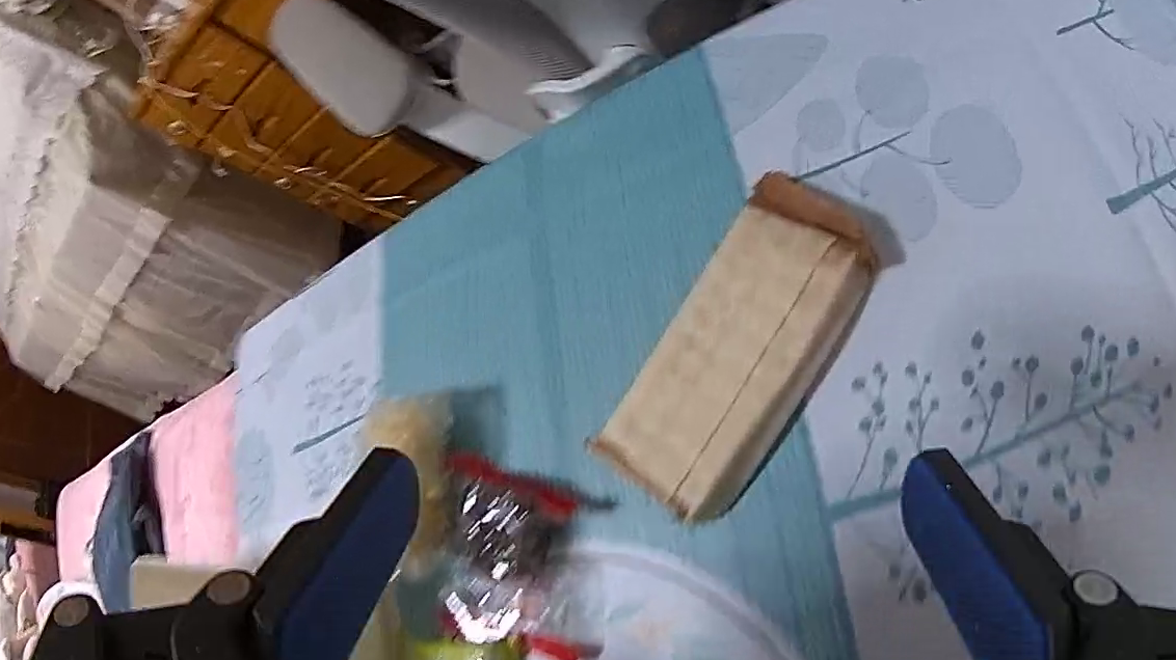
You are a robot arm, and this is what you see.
Query: Give your best guess for how wide the wafer block is. Give it in metres. Tell me briefly.
Result: 0.058 m wide.
Query: How much does the wafer block measure along its longest side (metres)? Answer in a sentence.
Result: It measures roughly 0.128 m.
Query: depth from camera for the wafer block
Give it in metres. Answer in a sentence.
Result: That's 0.223 m.
